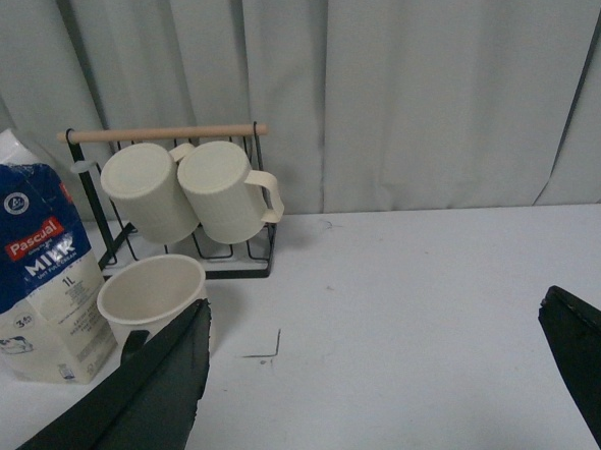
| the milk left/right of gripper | left |
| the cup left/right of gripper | left |
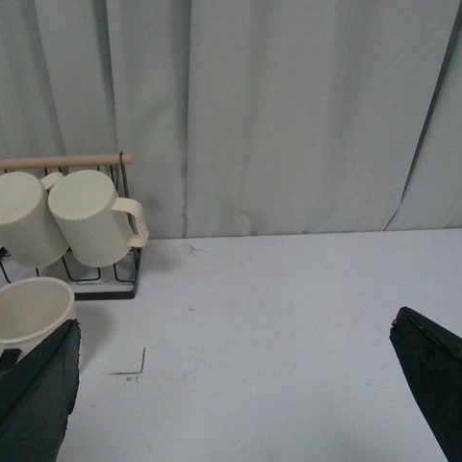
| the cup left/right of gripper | left |
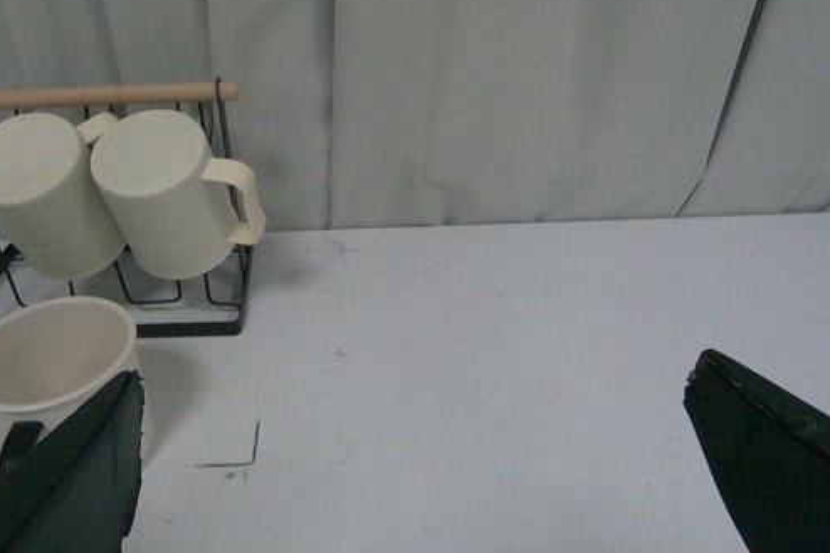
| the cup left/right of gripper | left |
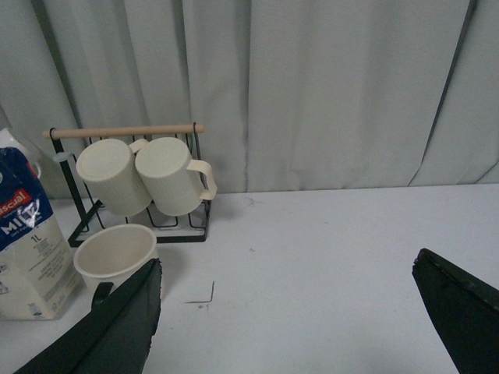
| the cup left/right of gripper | left |
